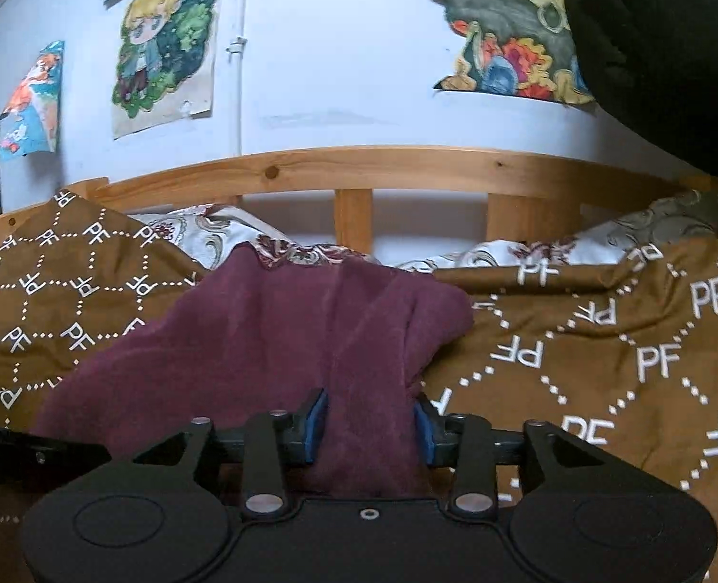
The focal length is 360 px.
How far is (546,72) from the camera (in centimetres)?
37.9

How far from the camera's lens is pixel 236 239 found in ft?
1.42

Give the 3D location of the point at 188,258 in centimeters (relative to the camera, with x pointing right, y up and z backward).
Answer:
(-19.7, 4.0, -38.0)

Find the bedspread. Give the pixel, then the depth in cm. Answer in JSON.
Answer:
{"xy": [628, 344], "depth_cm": 18.9}

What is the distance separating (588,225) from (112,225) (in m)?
0.58

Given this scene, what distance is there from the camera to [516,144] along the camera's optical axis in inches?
16.57

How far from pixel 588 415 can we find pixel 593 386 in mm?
22

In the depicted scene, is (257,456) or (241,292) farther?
(241,292)

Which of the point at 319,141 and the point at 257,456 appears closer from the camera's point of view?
the point at 257,456

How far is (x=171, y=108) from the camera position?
50.0 centimetres

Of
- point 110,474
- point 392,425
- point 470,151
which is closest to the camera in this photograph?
point 110,474

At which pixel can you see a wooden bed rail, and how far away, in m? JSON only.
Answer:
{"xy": [366, 169], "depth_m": 0.415}

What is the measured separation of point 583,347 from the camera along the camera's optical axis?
203 millimetres

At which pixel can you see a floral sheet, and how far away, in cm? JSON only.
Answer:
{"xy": [280, 248], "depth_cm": 44.8}

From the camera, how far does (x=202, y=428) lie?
82mm

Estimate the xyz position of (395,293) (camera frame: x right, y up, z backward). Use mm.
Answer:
(18, -1, -175)

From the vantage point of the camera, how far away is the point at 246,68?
1.509 feet

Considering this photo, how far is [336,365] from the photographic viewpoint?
0.474ft

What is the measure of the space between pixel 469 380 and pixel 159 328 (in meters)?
0.18

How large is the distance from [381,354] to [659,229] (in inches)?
12.25
